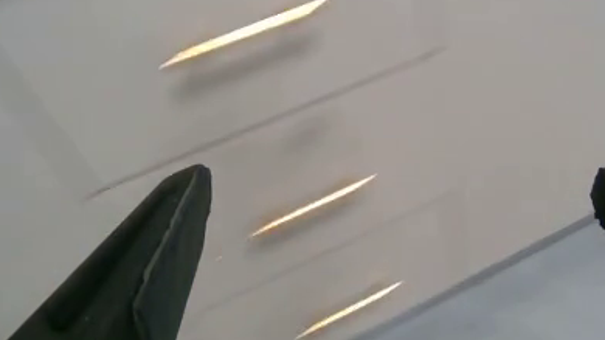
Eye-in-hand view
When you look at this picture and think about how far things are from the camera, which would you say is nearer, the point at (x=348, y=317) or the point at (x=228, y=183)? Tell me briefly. The point at (x=228, y=183), it seems.
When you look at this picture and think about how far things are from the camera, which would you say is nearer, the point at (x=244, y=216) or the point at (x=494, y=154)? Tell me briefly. The point at (x=244, y=216), it seems.
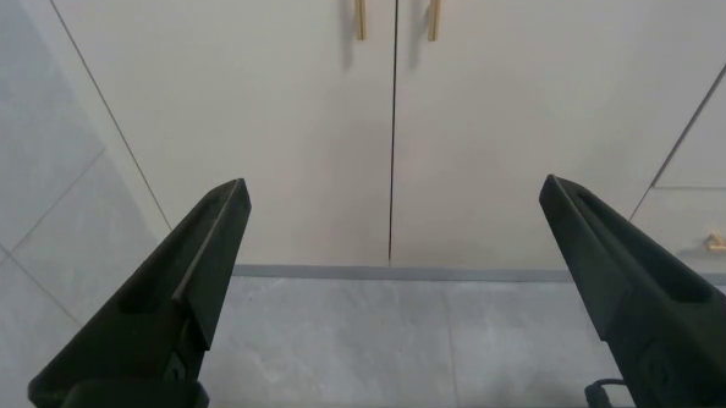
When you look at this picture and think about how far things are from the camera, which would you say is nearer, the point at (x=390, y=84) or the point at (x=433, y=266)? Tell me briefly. The point at (x=390, y=84), it seems.
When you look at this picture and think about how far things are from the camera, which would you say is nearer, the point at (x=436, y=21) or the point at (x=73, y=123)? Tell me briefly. The point at (x=436, y=21), it seems.
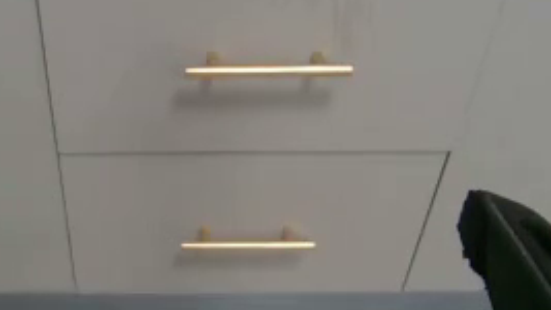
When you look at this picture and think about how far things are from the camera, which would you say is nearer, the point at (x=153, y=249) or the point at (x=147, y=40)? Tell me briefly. The point at (x=147, y=40), it seems.
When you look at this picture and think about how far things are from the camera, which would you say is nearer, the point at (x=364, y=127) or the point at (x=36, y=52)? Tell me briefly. The point at (x=36, y=52), it seems.
